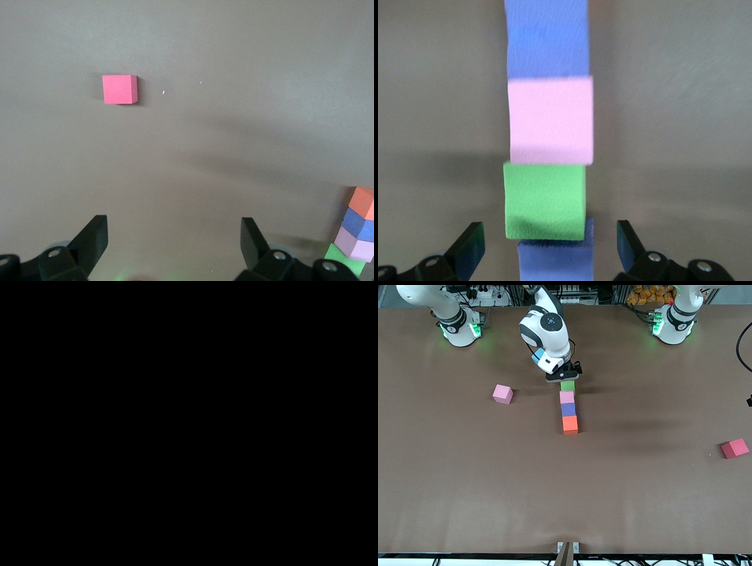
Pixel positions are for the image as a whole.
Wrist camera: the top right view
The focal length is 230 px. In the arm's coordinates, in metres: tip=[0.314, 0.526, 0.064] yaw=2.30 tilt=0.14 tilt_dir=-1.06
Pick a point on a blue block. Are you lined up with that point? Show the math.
Blue block: at (554, 260)
Spot straight below the gripper: (553, 220)
Error right in the image: about 0.000 m
Error up in the image: about -0.035 m
Image right, in the arm's axes = (cos(yaw), sin(yaw)) = (cos(2.30), sin(2.30)) = (-0.666, 0.746)
Image up, in the arm's axes = (-sin(yaw), cos(yaw)) = (-0.746, -0.666)
Move = error right * image right + error up * image up = 0.000 * (-0.666, 0.746) + (-0.035) * (-0.746, -0.666) = (0.026, 0.023) m
New position = tip + move = (0.314, 0.526) + (0.026, 0.023) = (0.340, 0.549) m
Length of the move = sqrt(0.026^2 + 0.023^2) = 0.035 m
Lined up (within 0.02 m)? 0.035 >= 0.02, so no
